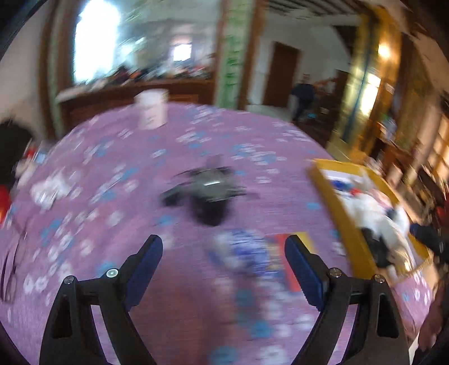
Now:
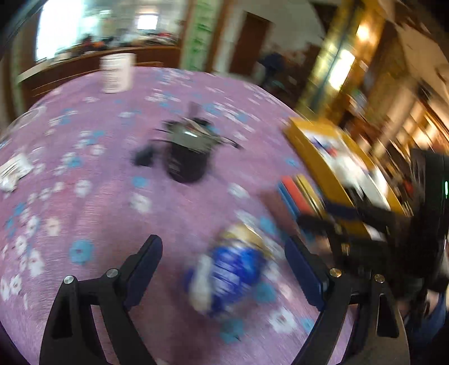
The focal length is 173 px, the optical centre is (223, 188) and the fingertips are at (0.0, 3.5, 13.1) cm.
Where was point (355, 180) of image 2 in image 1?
[373, 222]
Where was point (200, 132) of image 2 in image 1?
[219, 182]
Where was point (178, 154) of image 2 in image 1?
[199, 202]
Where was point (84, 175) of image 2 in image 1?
[117, 208]
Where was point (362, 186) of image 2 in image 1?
[380, 227]
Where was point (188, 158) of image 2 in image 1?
[207, 206]
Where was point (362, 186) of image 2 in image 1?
[379, 227]
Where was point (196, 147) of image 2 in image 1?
[215, 196]
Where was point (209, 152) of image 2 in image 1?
[229, 199]
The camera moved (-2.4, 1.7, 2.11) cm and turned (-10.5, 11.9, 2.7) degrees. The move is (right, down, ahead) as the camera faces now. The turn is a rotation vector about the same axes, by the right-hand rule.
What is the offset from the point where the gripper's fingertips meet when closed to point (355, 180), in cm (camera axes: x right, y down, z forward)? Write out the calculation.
Same point in image 1: (373, 222)
Lens distortion: too large to triangulate
Estimated depth ~ 22.6 cm
Right of the camera ~ 22.0 cm
Down from the camera ~ -1.4 cm
Offset = (right, down, depth) - fingertips = (22.0, -1.4, 22.6) - (0.0, 3.5, 13.1) = (22.0, -4.9, 9.5) cm
Between the fingers? no
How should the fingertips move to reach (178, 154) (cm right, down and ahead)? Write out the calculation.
Same point in image 1: (199, 202)
Lens distortion: too large to triangulate
Estimated depth ~ 17.7 cm
Right of the camera ~ -4.8 cm
Down from the camera ~ -3.7 cm
Offset = (right, down, depth) - fingertips = (-4.8, -3.7, 17.7) - (0.0, 3.5, 13.1) = (-4.8, -7.2, 4.6) cm
Between the fingers? no
